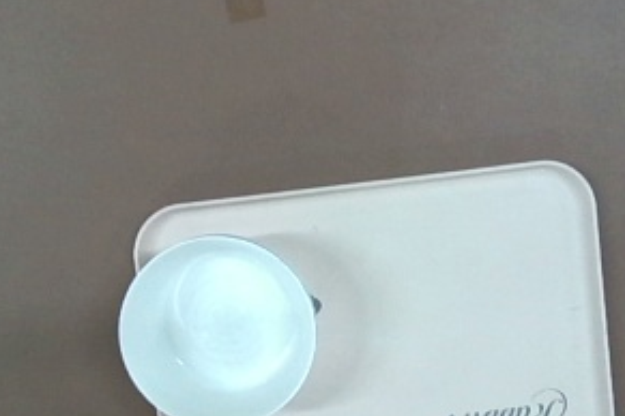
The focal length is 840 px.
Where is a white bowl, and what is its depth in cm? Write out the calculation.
Position in the image: (215, 318)
Edges: (119, 332), (314, 332)
Size in the image = 314 - 119 = 195 px
Actual size ≈ 11.8 cm
Depth = focal length · actual size / size in the image = 840 · 11.8 / 195 = 50.8 cm
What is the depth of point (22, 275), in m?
0.556
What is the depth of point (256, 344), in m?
0.546
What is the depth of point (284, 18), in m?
0.542
